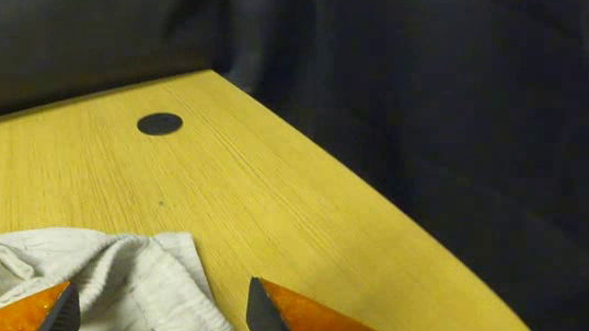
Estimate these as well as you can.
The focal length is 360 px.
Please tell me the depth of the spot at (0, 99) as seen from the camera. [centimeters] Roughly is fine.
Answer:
34
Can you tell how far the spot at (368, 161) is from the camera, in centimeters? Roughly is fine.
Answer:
69
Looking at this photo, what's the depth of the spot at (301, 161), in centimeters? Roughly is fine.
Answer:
38
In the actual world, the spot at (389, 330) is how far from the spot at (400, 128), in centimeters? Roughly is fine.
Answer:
48
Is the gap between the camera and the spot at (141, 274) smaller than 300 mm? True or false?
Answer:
True
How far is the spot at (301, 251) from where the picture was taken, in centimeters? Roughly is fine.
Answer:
27
